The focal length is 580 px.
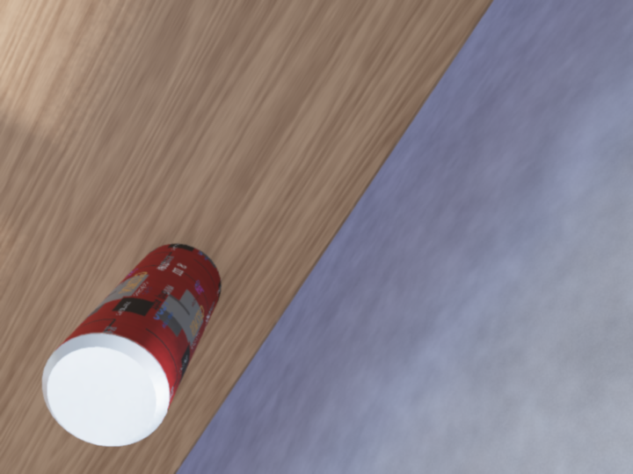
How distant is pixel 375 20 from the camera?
322 millimetres

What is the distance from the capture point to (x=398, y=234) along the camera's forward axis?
2.106 ft

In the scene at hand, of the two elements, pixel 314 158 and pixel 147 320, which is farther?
pixel 314 158

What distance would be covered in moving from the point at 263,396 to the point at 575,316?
597mm

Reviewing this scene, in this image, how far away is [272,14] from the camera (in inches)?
12.66

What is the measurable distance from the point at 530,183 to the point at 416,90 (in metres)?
0.129

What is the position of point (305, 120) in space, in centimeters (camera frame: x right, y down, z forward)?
(-0.6, -6.8, 33.8)

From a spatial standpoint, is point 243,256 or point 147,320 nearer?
point 147,320

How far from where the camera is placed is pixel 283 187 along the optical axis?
34.9cm

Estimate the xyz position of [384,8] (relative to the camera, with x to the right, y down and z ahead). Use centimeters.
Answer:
(3.8, -12.6, 32.0)

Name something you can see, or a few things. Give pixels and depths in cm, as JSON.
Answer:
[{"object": "can", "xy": [133, 348], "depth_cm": 23.5}]

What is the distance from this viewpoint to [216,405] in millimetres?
391

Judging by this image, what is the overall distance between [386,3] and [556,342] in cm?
20.0

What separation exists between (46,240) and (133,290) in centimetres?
11.6

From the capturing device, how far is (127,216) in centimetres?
35.5

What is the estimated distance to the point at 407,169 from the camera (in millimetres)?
781

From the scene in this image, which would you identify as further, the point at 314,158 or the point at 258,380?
the point at 258,380

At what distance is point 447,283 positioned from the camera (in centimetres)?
44.2
